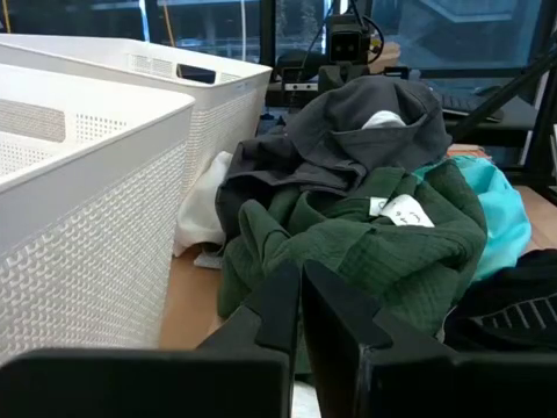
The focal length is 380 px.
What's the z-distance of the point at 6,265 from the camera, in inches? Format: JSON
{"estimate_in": 4.2}
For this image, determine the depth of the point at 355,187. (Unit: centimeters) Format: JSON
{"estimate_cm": 35.5}
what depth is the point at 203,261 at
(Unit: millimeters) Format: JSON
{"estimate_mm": 439}
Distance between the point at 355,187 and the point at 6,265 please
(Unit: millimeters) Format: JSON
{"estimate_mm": 293}
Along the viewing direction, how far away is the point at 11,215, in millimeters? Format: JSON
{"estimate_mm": 102}
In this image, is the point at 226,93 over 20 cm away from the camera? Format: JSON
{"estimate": true}
